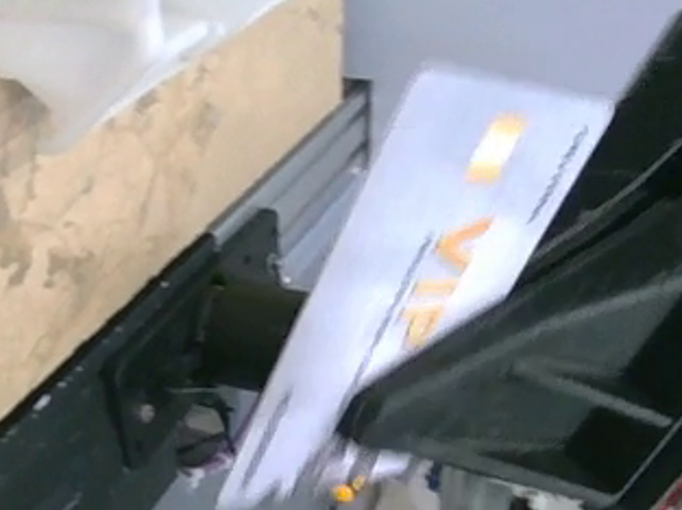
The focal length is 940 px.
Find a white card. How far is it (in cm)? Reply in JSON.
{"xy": [412, 264], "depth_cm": 16.0}
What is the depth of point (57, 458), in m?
0.448
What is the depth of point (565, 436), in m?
0.214
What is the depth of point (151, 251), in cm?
50.1
